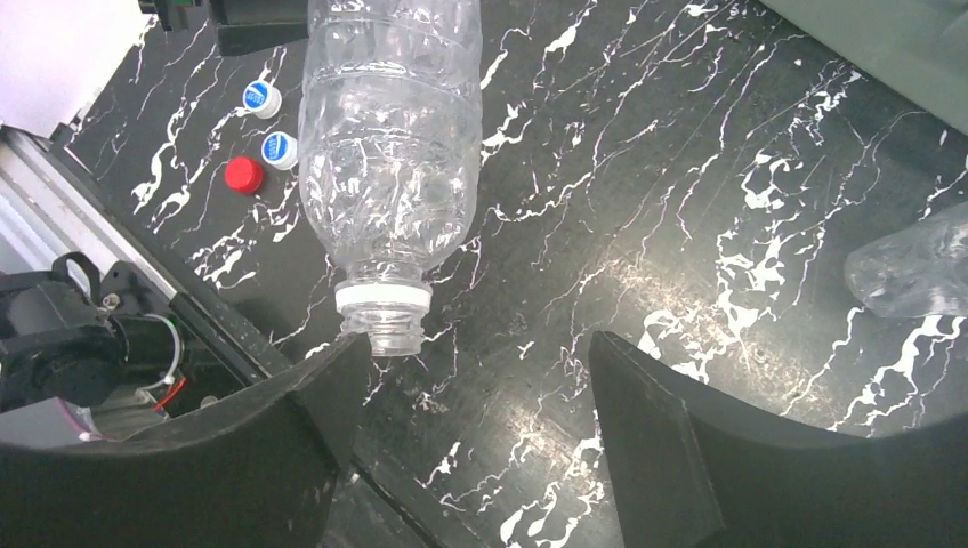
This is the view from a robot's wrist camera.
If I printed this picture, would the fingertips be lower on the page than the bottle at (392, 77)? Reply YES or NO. YES.
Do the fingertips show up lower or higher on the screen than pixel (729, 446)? The fingertips are higher in the 2D image.
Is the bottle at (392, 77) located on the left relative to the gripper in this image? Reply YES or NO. YES
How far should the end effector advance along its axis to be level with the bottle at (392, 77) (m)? Measured along the approach axis, the fingertips are short of the bottle at (392, 77) by 0.079 m.
